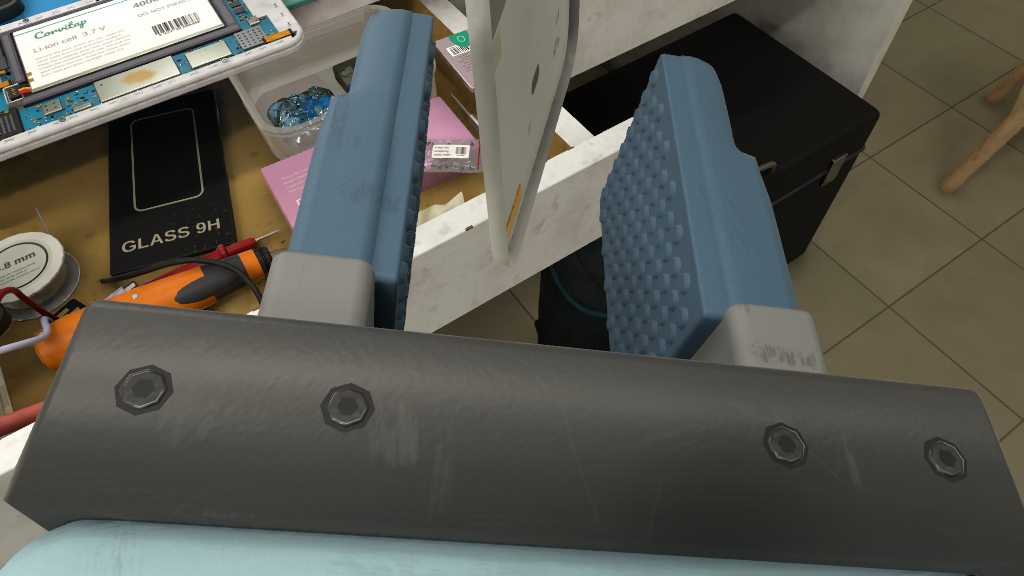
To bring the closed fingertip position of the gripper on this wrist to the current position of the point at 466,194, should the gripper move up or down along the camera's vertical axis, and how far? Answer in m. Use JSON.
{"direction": "up", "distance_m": 0.030}

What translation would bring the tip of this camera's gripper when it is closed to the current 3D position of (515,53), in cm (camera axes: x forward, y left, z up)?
(5.2, 0.2, 3.0)

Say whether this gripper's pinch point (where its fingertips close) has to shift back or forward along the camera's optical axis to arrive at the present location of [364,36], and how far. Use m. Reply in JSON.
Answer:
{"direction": "back", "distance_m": 0.023}

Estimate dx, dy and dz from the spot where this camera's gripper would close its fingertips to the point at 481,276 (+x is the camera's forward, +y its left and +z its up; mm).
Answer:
(269, 21, -25)

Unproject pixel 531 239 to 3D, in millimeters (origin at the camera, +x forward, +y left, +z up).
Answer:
(400, -11, 28)

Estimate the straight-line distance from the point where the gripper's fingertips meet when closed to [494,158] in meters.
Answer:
0.04

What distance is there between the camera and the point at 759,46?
106.2 centimetres

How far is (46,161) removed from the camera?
476 mm

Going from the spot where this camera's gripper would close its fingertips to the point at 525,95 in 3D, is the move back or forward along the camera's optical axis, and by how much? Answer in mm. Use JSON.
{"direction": "forward", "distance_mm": 74}

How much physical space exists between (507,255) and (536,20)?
6.9 centimetres

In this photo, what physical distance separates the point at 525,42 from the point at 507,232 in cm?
5.4

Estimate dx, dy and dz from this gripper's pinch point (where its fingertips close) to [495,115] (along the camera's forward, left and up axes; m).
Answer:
(0.027, 0.007, 0.008)

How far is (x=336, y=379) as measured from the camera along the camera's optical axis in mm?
65

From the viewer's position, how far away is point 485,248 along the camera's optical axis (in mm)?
379

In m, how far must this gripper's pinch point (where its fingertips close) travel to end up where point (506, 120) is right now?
0.06

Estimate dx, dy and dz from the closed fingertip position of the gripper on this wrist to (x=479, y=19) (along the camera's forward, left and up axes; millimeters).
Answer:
(7, 9, 21)

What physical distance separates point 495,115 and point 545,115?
93mm

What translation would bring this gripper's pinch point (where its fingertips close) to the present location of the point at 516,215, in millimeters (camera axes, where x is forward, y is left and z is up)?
(92, 2, -8)

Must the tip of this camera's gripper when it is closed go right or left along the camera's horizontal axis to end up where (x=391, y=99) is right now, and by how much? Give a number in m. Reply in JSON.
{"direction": "left", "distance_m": 0.020}

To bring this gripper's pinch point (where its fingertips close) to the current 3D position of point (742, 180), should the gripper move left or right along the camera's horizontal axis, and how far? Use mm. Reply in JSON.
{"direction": "right", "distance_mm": 30}
